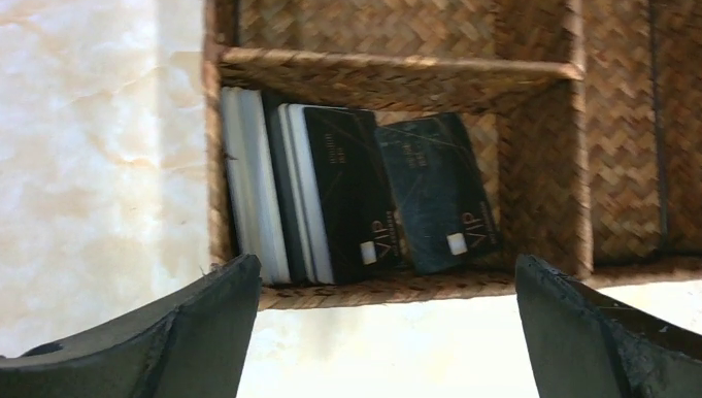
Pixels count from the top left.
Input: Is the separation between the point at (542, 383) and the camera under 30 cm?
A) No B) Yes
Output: B) Yes
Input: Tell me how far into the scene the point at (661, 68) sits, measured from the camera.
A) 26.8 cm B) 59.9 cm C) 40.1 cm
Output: A) 26.8 cm
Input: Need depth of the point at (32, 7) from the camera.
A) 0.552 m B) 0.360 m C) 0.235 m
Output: C) 0.235 m
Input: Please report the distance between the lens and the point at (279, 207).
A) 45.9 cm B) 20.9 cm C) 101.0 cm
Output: B) 20.9 cm
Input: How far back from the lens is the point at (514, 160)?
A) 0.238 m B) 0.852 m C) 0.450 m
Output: A) 0.238 m
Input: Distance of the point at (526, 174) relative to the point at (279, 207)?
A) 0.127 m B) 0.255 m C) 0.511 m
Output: A) 0.127 m
